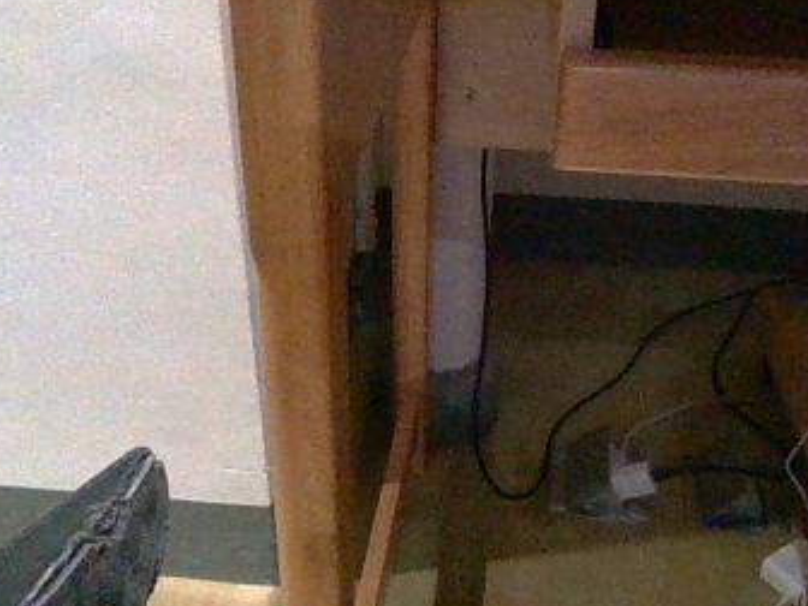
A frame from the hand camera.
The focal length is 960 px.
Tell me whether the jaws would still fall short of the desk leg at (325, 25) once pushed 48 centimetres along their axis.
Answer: No
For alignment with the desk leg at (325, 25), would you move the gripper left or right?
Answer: I'd say left.
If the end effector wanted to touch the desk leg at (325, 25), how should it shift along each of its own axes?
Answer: It's 6.4 centimetres left, 3.3 centimetres down and 31.8 centimetres forward in the gripper's frame.
